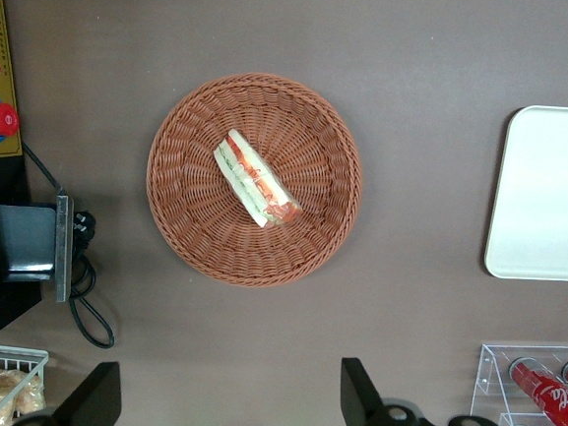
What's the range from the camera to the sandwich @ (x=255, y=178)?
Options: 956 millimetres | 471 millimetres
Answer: 471 millimetres
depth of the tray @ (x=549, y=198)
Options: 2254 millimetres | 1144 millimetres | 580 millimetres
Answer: 580 millimetres
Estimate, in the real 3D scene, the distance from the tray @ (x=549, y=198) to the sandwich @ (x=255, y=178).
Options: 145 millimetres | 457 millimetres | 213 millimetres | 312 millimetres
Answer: 457 millimetres
